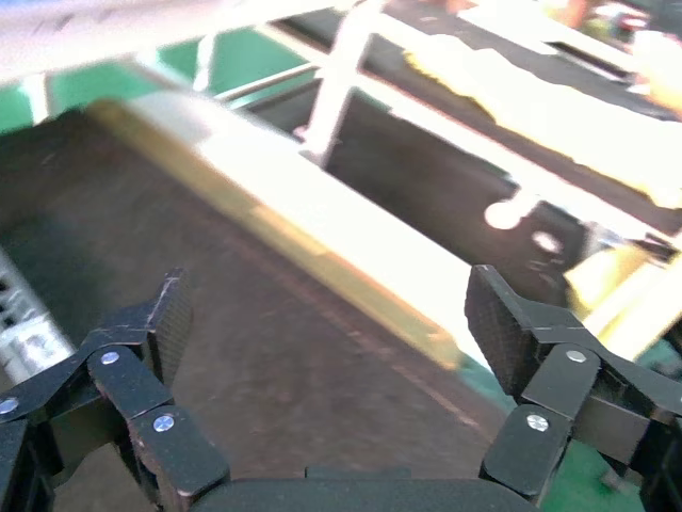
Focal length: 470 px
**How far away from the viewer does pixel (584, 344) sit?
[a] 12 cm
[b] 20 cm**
a

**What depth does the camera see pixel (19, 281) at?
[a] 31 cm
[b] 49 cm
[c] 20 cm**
a

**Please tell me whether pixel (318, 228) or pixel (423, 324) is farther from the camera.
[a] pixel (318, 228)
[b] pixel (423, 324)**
a

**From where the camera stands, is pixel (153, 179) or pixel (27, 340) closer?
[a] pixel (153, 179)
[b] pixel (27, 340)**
b

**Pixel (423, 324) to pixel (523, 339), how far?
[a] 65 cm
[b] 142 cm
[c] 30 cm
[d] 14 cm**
c

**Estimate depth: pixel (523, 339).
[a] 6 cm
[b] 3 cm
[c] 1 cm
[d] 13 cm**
d

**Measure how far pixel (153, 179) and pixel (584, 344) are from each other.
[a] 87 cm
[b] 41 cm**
b

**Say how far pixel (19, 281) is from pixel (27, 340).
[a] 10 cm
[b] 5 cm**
b

